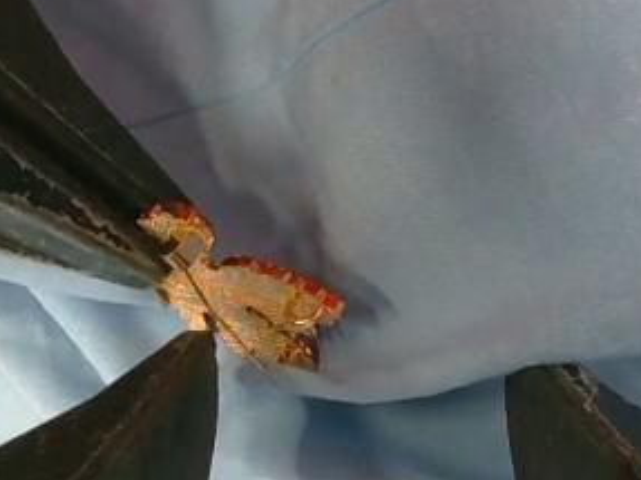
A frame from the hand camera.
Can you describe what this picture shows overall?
A gold, butterfly-shaped ornament with red edging is near the left of the view, against loosely folded pale blue cloth. Dark, worn-looking parts that seem to belong to the gripper come in from the left and the bottom corners.
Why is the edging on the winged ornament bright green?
It isn't green; the edging is red.
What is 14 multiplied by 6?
84
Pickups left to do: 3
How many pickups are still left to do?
3 pickups
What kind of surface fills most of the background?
Pale blue, folded fabric
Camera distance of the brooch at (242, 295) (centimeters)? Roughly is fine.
15 cm.
